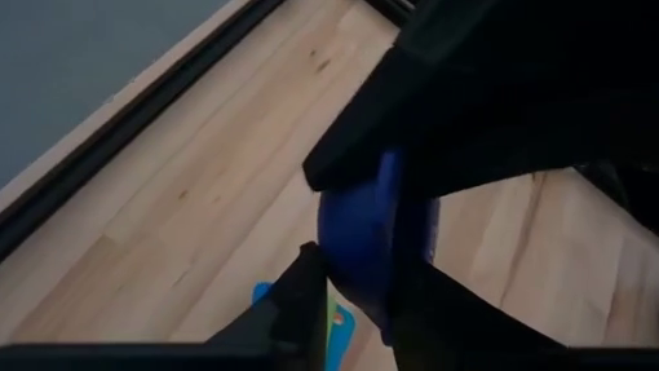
[request] Who is nearer to the camera, the spot at (45, 110) or the spot at (500, 265)?
[reply] spot at (500, 265)
[request] what is distance of the spot at (638, 256) to the camera
Measure in centimeters. Digits only.
[reply] 54.7
[request] Would the spot at (266, 338) be farther from the viewpoint than the spot at (560, 204)? (yes/no)
[reply] no
[request] does the camera sit more than 20 centimetres from the spot at (226, 135)
(yes/no)
[reply] yes
[request] Please estimate how far the spot at (638, 256) lies from the spot at (560, 204). Measure in centimeters. Digits only.
[reply] 13.4
[request] The spot at (432, 356) — depth, in centimeters? Digits only.
[reply] 7.0
[request] What's the spatial distance between the spot at (45, 110) and the spot at (266, 338), in centimeters? Digits only.
[reply] 139.3
[request] Estimate the distance that separates the spot at (226, 135) and the spot at (500, 265). Measure in centimeters. Digits only.
[reply] 32.4
